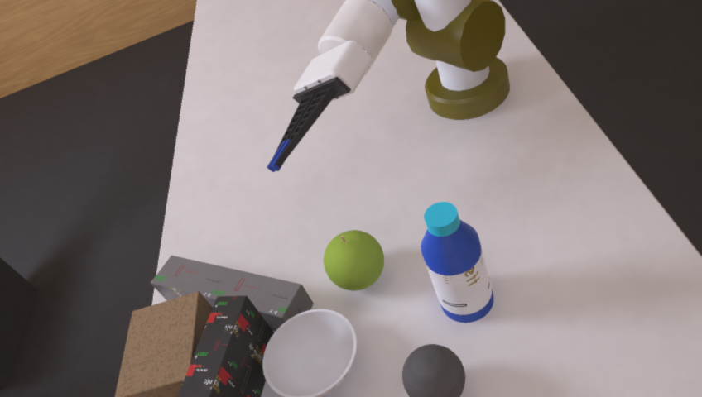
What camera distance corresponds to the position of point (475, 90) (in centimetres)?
78.7

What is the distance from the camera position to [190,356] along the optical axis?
59.0cm

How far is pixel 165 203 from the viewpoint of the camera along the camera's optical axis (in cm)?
200.2

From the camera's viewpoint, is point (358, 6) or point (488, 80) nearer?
point (358, 6)

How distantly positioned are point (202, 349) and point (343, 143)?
1.301 ft

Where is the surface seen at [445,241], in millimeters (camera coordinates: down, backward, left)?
(38, -517, -84)

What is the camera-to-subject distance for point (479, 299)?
0.564 metres

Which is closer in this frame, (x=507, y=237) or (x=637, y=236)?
(x=637, y=236)

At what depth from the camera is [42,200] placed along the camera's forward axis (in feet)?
7.463

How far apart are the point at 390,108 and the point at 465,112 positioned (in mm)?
132

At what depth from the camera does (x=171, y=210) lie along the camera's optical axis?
2.869 feet

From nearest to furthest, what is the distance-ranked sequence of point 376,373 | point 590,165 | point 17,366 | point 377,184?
1. point 376,373
2. point 590,165
3. point 377,184
4. point 17,366

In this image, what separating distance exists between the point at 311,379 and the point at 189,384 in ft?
0.404

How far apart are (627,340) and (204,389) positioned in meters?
0.383

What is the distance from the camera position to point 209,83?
1.123 metres

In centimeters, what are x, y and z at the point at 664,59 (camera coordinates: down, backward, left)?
(-40.9, -171.7, -92.5)

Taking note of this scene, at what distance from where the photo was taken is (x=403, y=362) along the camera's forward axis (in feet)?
1.893
